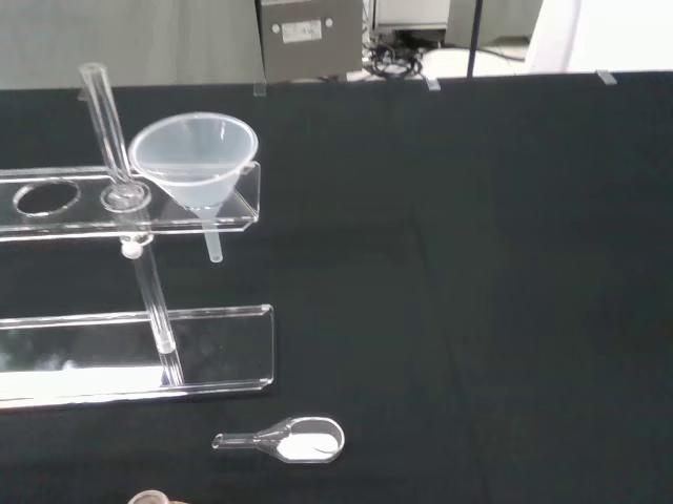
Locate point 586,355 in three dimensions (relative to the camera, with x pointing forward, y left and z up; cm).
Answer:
(61.2, -23.3, -9.7)

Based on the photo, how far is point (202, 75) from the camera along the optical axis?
191.7 centimetres

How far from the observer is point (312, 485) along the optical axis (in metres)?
0.51

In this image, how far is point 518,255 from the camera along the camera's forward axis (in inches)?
28.19

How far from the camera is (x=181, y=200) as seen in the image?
1.500ft

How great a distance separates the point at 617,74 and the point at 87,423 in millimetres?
938

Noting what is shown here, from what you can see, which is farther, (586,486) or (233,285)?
(233,285)

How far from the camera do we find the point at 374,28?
7.512 feet

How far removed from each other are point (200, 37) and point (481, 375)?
1542mm

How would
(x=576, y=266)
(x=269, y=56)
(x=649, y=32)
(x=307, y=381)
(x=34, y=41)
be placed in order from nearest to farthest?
(x=307, y=381)
(x=576, y=266)
(x=649, y=32)
(x=269, y=56)
(x=34, y=41)

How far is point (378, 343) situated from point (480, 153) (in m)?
0.37

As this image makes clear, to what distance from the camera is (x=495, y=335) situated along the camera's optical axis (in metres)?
0.63

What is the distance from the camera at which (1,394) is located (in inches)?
22.33

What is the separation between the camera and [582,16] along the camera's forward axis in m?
1.45

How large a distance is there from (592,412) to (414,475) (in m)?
0.17

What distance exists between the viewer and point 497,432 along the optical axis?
1.794ft

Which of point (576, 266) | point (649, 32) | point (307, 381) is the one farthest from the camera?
point (649, 32)

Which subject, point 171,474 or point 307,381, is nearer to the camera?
point 171,474

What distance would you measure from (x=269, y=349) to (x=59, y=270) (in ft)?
0.83

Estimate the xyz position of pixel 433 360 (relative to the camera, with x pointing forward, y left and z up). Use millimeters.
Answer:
(602, -88, -101)

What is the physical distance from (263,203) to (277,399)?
0.948 ft

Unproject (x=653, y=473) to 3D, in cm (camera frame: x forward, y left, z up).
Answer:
(52.2, -25.3, -17.8)

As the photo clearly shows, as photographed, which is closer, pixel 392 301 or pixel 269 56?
pixel 392 301
